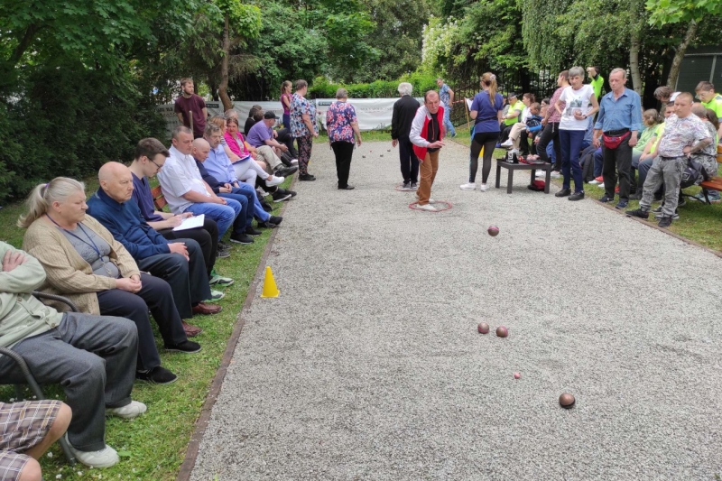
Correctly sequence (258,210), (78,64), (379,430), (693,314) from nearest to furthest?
1. (379,430)
2. (693,314)
3. (258,210)
4. (78,64)

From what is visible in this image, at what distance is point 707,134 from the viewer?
23.4 feet

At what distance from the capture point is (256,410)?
3.49 meters

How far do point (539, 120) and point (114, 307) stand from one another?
11.7 metres

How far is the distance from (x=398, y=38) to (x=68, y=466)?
41462mm

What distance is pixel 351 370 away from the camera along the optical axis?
3951mm

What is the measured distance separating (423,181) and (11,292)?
21.5 ft

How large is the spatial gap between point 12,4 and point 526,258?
338 inches

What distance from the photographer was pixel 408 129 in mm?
10156

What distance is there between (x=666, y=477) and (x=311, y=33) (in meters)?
23.1

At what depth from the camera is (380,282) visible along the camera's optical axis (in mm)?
5719

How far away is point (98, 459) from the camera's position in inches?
116

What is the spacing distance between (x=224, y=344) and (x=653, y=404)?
10.3 feet

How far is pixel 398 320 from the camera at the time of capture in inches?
188

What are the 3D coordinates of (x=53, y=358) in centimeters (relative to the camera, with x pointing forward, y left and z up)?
(288, 164, -63)

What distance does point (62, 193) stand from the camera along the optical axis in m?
3.43

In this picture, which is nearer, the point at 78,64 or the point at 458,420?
the point at 458,420

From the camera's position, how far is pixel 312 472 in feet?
9.50

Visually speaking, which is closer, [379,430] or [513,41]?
[379,430]

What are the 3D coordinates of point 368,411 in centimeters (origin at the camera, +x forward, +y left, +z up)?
(343, -5, -109)

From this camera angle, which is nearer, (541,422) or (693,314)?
(541,422)

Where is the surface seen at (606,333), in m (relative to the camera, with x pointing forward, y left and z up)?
(4.43, -2.02, -0.76)

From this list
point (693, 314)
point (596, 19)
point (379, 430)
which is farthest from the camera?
point (596, 19)
